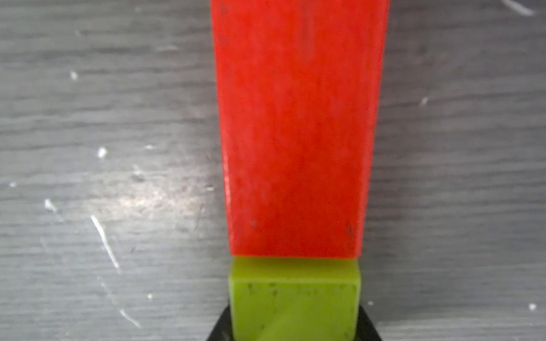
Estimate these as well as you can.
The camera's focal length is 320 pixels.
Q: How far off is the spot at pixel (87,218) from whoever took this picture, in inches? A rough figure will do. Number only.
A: 3
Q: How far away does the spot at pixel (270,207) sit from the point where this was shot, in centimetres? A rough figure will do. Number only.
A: 7
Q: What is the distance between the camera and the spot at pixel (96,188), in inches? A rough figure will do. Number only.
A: 3
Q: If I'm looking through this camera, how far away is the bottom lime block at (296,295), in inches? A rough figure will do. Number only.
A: 3
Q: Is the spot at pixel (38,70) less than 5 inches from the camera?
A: Yep.
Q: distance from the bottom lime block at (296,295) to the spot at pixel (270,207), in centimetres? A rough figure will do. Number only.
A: 2
